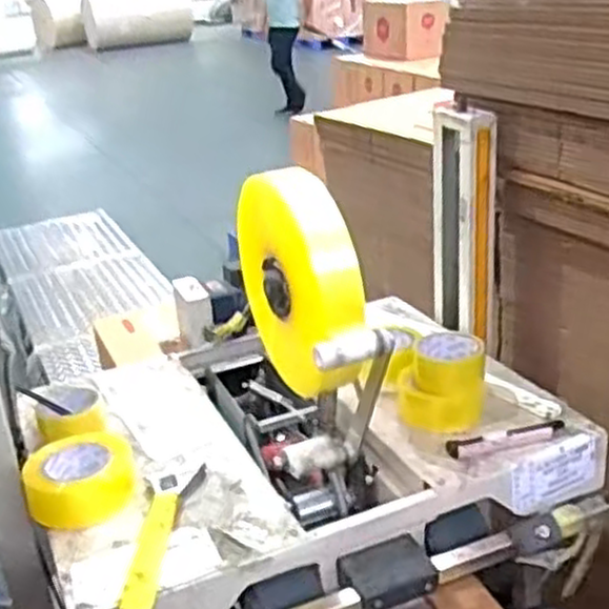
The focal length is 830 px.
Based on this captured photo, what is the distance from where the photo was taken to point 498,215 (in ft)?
4.634

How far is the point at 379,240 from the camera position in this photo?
1.878 m

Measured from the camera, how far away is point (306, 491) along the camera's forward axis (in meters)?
1.119

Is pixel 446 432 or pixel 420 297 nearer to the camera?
pixel 446 432

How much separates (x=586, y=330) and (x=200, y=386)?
0.609 meters

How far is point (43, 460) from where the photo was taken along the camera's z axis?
1010 mm

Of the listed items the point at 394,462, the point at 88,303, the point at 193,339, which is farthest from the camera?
the point at 88,303

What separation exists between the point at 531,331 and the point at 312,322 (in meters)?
0.666

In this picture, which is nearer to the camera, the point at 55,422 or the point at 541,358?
the point at 55,422

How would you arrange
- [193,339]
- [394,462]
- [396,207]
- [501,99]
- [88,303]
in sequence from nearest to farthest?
[394,462]
[501,99]
[193,339]
[396,207]
[88,303]

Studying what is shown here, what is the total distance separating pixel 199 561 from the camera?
891mm

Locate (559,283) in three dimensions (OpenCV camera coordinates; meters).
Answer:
(0.401, -0.033, 1.305)

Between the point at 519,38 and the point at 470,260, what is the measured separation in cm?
33.7

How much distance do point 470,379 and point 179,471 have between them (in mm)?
392

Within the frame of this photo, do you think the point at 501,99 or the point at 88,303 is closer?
the point at 501,99

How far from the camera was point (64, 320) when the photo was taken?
8.777ft

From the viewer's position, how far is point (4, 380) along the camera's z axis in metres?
1.089

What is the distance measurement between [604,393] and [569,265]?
205 mm

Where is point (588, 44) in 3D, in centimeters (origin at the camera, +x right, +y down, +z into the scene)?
(36.1, -33.0, 104.8)

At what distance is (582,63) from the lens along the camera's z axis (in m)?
1.059

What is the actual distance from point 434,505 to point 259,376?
0.469 metres

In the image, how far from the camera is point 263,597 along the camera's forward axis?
92.2cm

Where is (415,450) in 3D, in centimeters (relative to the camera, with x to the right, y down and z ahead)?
(14.3, 18.7, 106.4)
